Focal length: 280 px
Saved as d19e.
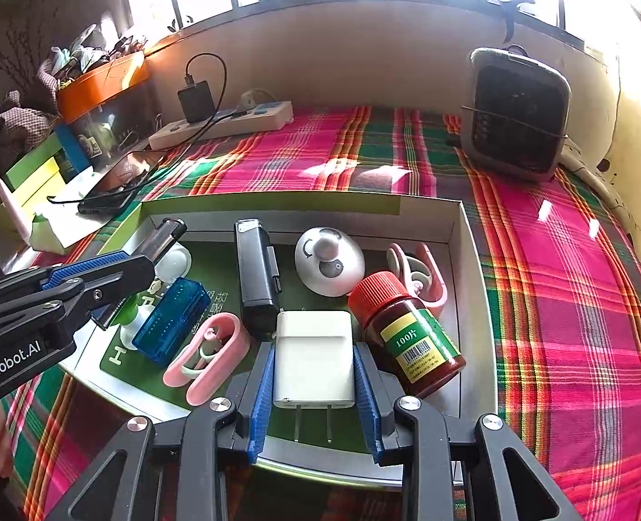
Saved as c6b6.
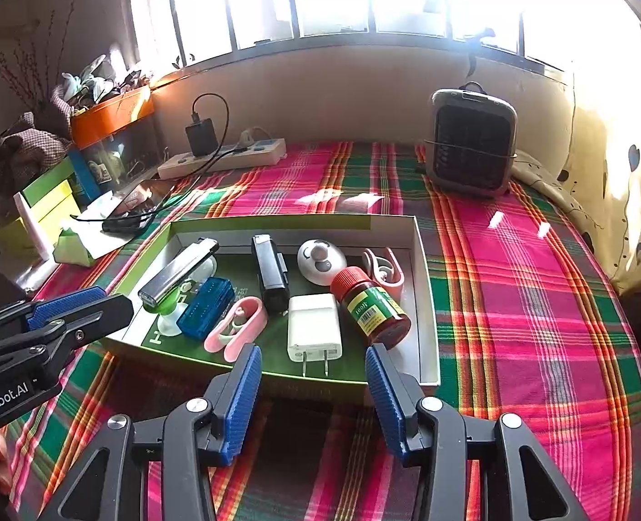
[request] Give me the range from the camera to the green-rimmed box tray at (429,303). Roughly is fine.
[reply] 160 mm.
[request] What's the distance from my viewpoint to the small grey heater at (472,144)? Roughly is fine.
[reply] 280 mm.
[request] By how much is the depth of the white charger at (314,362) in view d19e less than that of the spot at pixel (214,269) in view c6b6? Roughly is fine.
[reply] 134 mm.
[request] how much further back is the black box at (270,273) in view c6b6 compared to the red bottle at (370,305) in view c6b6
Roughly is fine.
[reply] 35 mm.
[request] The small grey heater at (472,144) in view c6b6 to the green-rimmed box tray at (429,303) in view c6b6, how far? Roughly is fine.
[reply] 236 mm.
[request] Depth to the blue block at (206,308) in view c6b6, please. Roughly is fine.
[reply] 194 mm.
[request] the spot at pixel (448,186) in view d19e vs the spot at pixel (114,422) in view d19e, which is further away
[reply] The spot at pixel (448,186) in view d19e.
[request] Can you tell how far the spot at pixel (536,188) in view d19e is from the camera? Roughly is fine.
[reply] 226 mm.
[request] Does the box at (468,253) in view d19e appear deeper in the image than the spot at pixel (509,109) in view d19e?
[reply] No.
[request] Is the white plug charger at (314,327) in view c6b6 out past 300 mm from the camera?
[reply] No.
